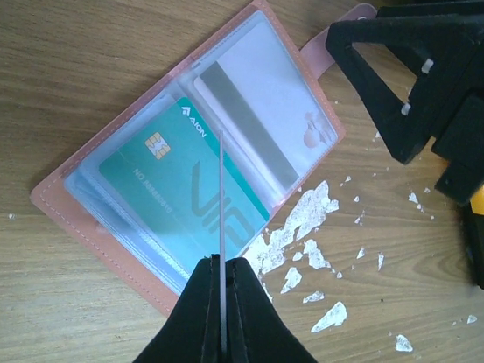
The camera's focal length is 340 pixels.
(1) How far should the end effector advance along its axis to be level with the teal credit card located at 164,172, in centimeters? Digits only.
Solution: 7.7
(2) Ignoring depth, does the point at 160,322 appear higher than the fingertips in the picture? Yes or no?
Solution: no
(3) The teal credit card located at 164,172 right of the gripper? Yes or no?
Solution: no
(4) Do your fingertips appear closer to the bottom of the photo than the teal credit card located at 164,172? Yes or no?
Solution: yes
